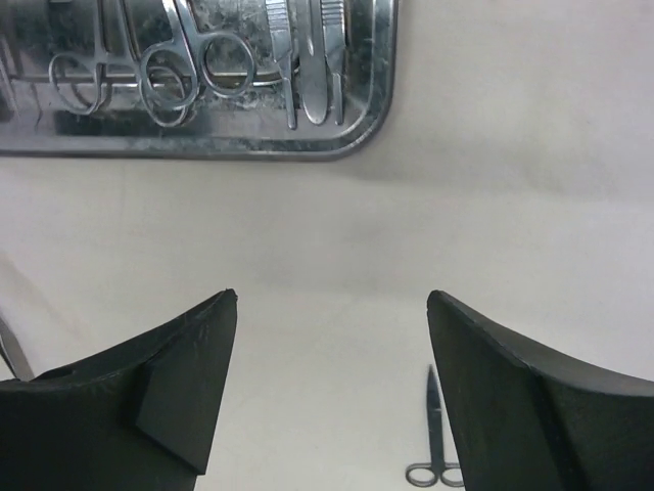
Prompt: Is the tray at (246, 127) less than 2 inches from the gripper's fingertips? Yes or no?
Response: no

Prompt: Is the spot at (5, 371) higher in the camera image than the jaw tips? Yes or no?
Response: no

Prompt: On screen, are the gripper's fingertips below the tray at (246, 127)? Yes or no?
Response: yes

